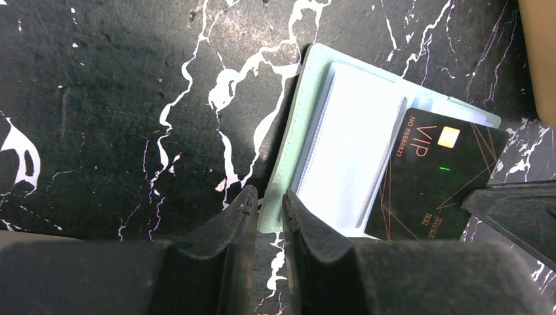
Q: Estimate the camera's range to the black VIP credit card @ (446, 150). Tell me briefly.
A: About 15.9 centimeters from the camera.
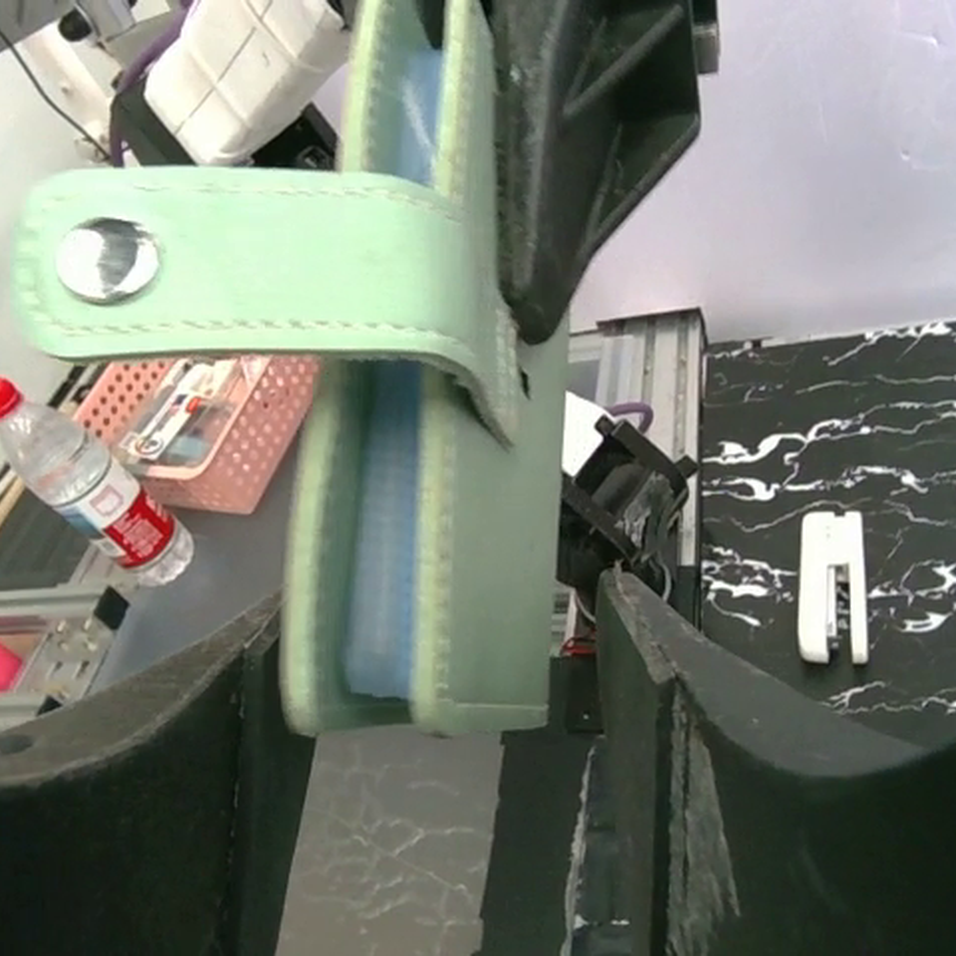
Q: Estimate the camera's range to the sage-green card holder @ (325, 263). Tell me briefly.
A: About 9.1 centimeters from the camera.
